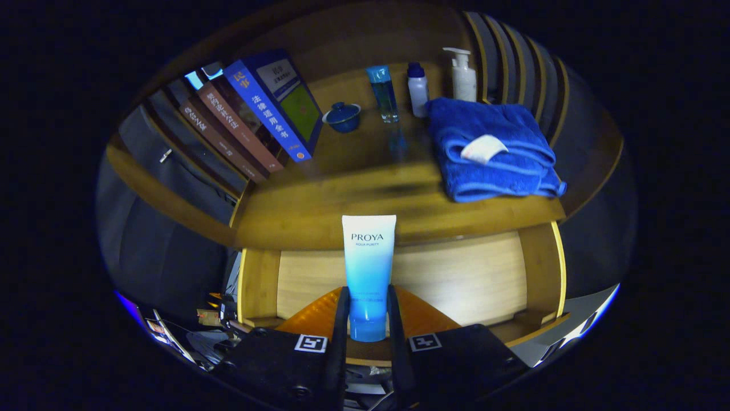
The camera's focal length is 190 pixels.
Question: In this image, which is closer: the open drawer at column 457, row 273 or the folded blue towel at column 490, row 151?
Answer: folded blue towel

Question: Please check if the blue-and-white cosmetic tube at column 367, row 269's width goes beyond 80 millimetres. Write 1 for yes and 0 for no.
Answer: 0

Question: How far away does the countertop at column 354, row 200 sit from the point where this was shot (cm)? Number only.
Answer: 25.2

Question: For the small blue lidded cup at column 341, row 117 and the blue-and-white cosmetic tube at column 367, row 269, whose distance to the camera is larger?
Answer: small blue lidded cup

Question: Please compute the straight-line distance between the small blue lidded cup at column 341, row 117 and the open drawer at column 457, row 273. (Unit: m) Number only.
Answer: 0.354

